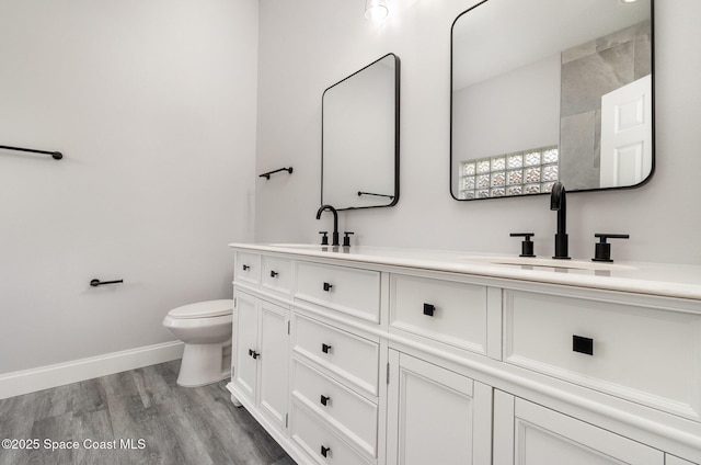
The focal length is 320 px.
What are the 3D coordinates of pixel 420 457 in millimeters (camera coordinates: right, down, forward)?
(180, 583, 841)

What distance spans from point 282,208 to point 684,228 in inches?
83.0

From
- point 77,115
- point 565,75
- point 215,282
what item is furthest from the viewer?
point 215,282

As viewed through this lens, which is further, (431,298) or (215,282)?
(215,282)

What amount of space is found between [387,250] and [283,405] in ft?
2.56

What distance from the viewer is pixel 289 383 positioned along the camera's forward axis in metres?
1.32

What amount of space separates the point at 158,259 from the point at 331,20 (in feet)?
6.49

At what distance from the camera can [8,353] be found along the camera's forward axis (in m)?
1.85

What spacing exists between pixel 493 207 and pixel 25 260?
2.53m

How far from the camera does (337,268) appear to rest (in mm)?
1107

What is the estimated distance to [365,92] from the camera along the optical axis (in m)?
1.73

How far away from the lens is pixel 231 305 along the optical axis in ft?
7.11

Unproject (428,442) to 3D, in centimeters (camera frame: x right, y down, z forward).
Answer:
(20, 53, 82)

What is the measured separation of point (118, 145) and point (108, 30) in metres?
0.75

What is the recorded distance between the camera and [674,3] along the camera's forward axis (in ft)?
2.76

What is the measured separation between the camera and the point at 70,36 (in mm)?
2016

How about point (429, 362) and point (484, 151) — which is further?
point (484, 151)

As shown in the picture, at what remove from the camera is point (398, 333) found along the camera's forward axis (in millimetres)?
900

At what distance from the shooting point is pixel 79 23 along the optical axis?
2.04 m

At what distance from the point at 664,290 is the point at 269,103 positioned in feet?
8.67

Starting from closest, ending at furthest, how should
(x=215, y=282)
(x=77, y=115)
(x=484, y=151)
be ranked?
(x=484, y=151), (x=77, y=115), (x=215, y=282)

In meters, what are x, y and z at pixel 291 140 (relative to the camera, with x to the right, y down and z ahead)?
(-0.42, -0.66, 2.34)

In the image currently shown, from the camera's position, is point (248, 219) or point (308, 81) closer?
point (308, 81)
